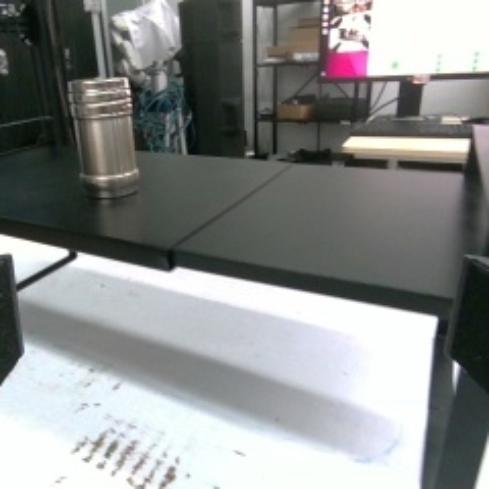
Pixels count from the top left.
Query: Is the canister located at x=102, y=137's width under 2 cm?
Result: no
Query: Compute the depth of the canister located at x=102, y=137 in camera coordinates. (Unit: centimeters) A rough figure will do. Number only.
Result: 30
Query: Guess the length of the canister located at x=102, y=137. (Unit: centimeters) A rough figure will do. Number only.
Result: 8
